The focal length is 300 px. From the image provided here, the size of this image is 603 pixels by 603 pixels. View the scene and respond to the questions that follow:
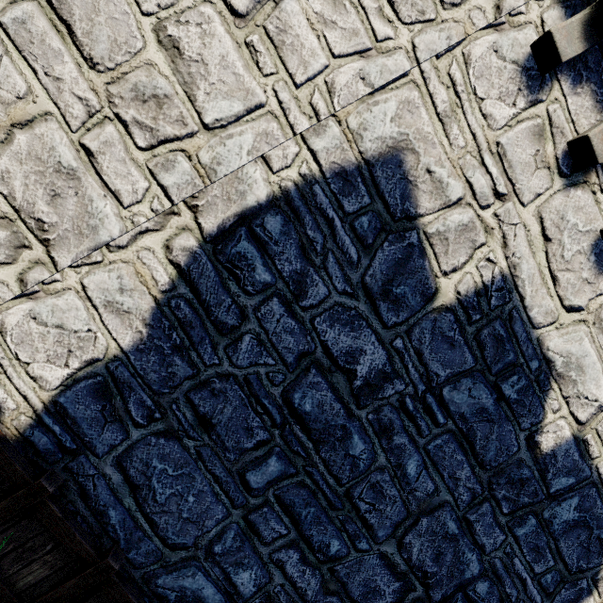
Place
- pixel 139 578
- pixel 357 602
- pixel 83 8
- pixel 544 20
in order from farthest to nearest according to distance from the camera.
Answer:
pixel 357 602 → pixel 139 578 → pixel 544 20 → pixel 83 8

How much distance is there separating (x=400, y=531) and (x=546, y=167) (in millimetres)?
4277

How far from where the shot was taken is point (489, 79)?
291cm

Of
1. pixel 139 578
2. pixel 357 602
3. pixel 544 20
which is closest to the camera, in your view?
pixel 544 20

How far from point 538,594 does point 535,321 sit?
11.7ft

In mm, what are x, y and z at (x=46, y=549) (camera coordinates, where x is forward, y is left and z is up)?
(2893, 2445, -2382)

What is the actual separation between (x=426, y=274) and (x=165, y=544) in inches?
156

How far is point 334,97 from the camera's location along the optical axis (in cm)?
276

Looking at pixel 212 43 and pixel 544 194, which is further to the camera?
pixel 544 194

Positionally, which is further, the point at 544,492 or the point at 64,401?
the point at 544,492

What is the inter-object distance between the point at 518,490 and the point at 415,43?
4916 mm

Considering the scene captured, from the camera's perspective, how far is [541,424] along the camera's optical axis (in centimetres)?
348

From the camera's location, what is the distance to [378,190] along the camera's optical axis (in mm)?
2941

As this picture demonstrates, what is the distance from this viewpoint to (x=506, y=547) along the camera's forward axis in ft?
12.0

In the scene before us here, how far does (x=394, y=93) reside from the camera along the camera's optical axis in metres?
2.84

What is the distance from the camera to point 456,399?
131 inches

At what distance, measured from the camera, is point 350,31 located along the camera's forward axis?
2695 mm

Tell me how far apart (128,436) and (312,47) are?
13.3ft

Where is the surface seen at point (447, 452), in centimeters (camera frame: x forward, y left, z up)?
(341, -164, -171)

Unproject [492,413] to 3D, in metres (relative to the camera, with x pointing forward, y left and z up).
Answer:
(3.40, -2.15, -1.26)

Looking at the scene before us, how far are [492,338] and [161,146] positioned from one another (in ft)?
12.5

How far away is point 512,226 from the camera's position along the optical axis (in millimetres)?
3129

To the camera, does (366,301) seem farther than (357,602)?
No
